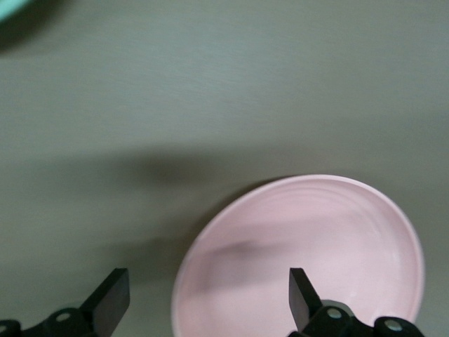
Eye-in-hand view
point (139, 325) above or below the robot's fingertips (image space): Below
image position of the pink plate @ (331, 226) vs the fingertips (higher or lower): Higher
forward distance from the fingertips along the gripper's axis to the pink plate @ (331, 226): 5 centimetres
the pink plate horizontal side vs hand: Right
